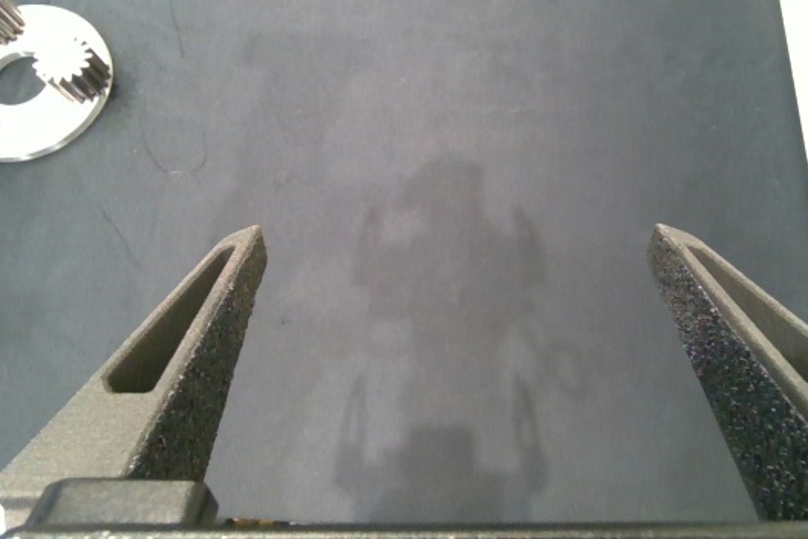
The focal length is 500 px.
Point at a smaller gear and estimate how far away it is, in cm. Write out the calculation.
Position in the image: (72, 69)
Edge pixels: (56, 86), (92, 49)
Size in pixels = sqrt((92 - 56)^2 + (86 - 49)^2) = 52 px
Physical size ≈ 3.8 cm
Depth = focal length * physical size / size in pixels = 500 * 3.8 / 52 = 36.5 cm
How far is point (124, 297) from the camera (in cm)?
34.9
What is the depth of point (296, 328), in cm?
34.2
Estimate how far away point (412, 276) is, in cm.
35.2
